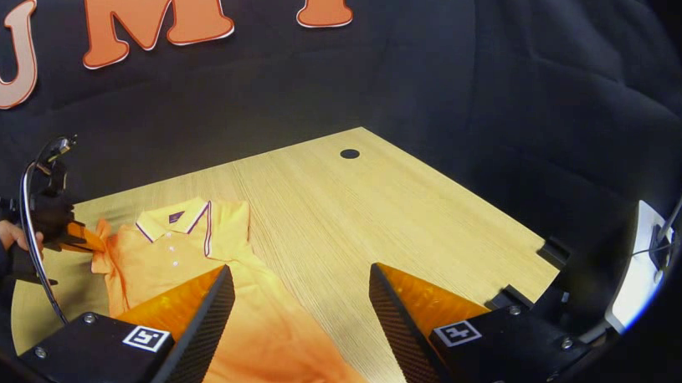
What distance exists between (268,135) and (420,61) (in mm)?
555

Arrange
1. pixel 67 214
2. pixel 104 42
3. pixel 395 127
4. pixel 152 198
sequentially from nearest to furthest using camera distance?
pixel 67 214 < pixel 104 42 < pixel 152 198 < pixel 395 127

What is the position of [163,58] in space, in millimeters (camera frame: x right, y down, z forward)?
(-366, -315, 408)

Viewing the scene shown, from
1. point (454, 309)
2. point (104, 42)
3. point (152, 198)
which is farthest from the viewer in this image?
point (152, 198)

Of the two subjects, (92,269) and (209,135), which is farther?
(209,135)

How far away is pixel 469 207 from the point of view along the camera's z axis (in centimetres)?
51.7

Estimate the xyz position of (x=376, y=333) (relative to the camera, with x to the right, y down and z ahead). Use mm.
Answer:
(55, 213, 309)

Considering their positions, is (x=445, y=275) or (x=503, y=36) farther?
(x=503, y=36)

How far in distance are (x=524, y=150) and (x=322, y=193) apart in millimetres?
651

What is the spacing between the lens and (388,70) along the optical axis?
0.742 m

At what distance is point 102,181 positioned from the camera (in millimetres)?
513

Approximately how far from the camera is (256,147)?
707 mm

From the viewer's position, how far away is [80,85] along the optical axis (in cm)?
32.8

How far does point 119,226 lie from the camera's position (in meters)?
0.432

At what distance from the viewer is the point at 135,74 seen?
396mm

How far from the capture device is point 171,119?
0.520 meters

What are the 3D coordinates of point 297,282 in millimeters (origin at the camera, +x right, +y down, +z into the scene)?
(-59, 155, 379)

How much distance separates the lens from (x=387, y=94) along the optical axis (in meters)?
0.809

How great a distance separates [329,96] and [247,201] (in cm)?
40.7

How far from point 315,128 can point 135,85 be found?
0.510m

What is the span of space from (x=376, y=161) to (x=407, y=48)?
0.436 meters

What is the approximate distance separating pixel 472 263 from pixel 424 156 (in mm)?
605

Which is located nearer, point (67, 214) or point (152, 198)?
point (67, 214)
